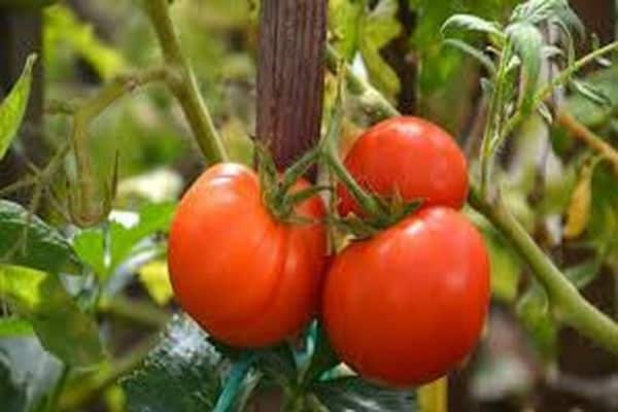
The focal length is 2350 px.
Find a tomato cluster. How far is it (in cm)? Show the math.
Position in the image: (364, 284)
Opposite edges: (169, 256), (487, 263)
Span in pixels = sqrt((487 - 169)**2 + (263 - 256)**2) = 318 px
Actual span ~ 12.3 cm
Depth = focal length * actual span / span in pixels = 2350 * 12.3 / 318 = 90.9 cm
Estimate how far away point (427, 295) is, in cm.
89.7
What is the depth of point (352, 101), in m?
1.08
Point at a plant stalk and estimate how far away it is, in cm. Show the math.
Position in the image: (551, 278)
Opposite edges: (473, 187), (617, 352)
Span in pixels = sqrt((617 - 473)**2 + (352 - 187)**2) = 219 px
Actual span ~ 9.6 cm
Depth = focal length * actual span / span in pixels = 2350 * 9.6 / 219 = 103.0 cm
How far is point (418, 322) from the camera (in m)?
0.90
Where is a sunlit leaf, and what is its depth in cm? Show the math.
Position in the image: (528, 59)
Opposite edges: (524, 23), (528, 112)
Span in pixels = sqrt((528 - 524)**2 + (112 - 23)**2) = 89 px
Actual span ~ 3.5 cm
Depth = focal length * actual span / span in pixels = 2350 * 3.5 / 89 = 92.4 cm
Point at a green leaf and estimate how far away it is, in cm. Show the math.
Position in the image: (121, 238)
Opposite edges: (82, 260), (175, 206)
Span in pixels = sqrt((175 - 82)**2 + (260 - 206)**2) = 108 px
Actual span ~ 5.3 cm
Depth = focal length * actual span / span in pixels = 2350 * 5.3 / 108 = 115.3 cm
